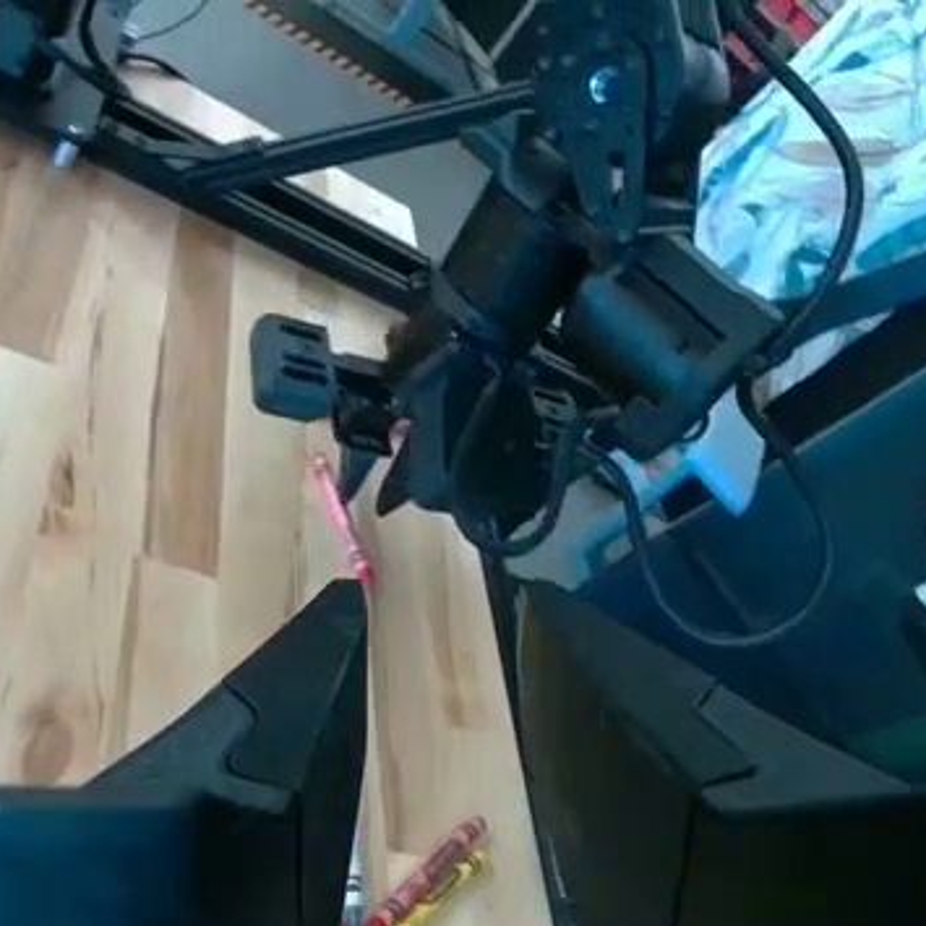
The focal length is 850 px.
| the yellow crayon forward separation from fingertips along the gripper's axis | 0.189 m |
